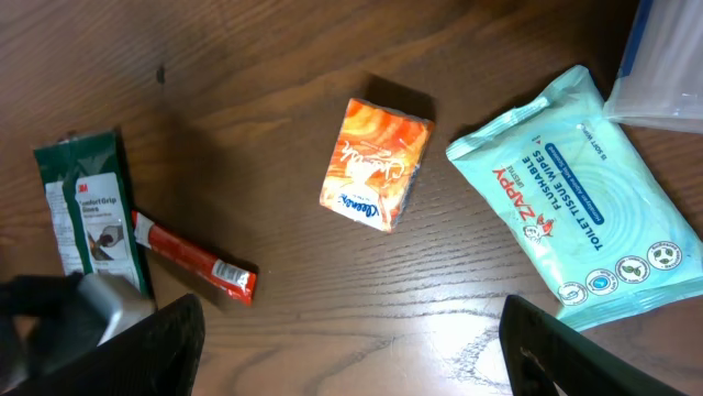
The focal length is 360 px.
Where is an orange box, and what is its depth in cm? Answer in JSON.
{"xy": [375, 164], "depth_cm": 21.8}
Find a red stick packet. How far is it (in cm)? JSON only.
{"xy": [225, 275], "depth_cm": 31.2}
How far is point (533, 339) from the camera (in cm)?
9.0
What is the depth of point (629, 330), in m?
0.208
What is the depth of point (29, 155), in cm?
41.3
